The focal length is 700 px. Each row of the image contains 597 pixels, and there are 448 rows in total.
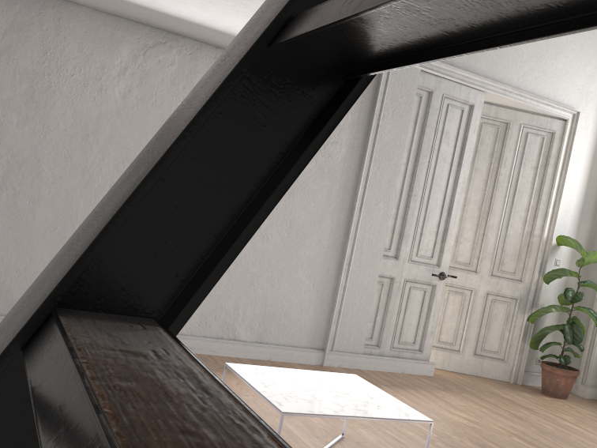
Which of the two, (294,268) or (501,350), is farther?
(501,350)

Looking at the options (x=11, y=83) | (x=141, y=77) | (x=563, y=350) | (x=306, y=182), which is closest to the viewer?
(x=11, y=83)

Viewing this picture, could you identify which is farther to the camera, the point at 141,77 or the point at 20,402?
the point at 141,77

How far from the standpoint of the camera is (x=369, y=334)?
6.52m

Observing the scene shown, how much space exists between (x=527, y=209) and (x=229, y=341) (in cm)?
345

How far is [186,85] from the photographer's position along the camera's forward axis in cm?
560

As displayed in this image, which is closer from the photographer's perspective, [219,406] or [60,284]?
[219,406]

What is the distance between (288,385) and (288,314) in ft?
8.15

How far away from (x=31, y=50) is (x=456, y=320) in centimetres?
469

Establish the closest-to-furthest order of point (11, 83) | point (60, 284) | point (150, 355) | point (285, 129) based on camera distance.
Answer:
1. point (150, 355)
2. point (60, 284)
3. point (285, 129)
4. point (11, 83)

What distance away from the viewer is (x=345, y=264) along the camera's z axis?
628 cm

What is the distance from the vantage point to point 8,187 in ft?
16.9

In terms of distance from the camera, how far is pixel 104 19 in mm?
5323

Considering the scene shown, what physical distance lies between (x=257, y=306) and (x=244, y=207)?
219 inches

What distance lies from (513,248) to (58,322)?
285 inches

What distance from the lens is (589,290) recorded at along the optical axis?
7.40 meters

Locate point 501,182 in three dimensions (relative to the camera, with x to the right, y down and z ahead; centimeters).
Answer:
(211, -43, 720)

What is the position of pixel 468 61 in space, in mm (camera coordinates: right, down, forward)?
(1613, -1540, 6639)

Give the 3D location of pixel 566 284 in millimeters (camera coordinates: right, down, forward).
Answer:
(2897, 646, 7408)

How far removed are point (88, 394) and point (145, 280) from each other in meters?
0.19

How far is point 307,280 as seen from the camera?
20.2ft

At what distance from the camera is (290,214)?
19.8ft

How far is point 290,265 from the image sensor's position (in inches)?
240
